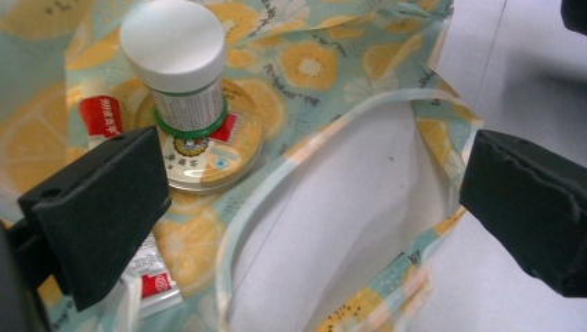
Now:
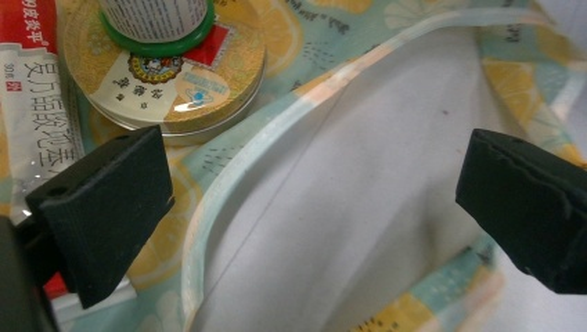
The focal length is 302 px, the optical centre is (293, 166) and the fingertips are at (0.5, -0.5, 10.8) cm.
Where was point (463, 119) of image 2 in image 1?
[404, 163]
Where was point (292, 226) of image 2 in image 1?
[287, 246]
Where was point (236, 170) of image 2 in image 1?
[247, 210]
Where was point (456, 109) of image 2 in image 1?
[399, 156]
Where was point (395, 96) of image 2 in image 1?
[356, 148]
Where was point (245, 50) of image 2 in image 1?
[249, 129]
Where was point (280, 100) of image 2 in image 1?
[274, 161]
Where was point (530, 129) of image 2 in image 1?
[446, 168]
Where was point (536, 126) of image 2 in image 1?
[449, 167]
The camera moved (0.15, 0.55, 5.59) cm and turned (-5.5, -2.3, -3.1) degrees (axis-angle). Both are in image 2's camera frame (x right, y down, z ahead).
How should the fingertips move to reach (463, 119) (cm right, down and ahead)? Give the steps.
Match in image 1: (404, 163)
Lens distortion: small
Corrected for the turn = (404, 163) rotated by (5.5, 2.3, 3.1) degrees = (419, 140)
Shift in x = 419 - 463 = -44 px
Pixels from centre = 419 - 293 = 126 px
Depth = (focal length * move right - pixels from centre * move ahead) / shift = (302 * 0.15 - 126 * 5.59) / (-44) = (45.3 - 704.34) / (-44) = -659.04 / (-44) = 15.0 cm
Right of the camera = (x - centre x) * depth / focal length = (463 - 293) * 15.0 / 302 = 8.4 cm
Down from the camera = (y - centre y) * depth / focal length = (119 - 166) * 15.0 / 302 = -2.3 cm
From the fingertips = (right, down, depth) - fingertips = (8.4, -2.3, 15.0) - (0.5, -0.5, 10.8) = (7.9, -1.8, 4.2) cm
Between the fingers? no
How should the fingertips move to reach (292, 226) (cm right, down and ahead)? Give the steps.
Match in image 1: (287, 246)
Lens distortion: small
Corrected for the turn = (287, 246) rotated by (5.5, 2.3, 3.1) degrees = (296, 216)
Shift in y = 216 - 226 = -10 px
Pixels from centre = 216 - 166 = 50 px
Depth = (focal length * move down - pixels from centre * move ahead) / shift = (302 * 0.55 - 50 * 5.59) / (-10) = (166.1 - 279.5) / (-10) = -113.4 / (-10) = 11.3 cm
Right of the camera = (x - centre x) * depth / focal length = (292 - 293) * 11.3 / 302 = 0.0 cm
Down from the camera = (y - centre y) * depth / focal length = (226 - 166) * 11.3 / 302 = 2.2 cm
From the fingertips = (right, down, depth) - fingertips = (0.0, 2.2, 11.3) - (0.5, -0.5, 10.8) = (-0.5, 2.7, 0.5) cm
Between the fingers? no
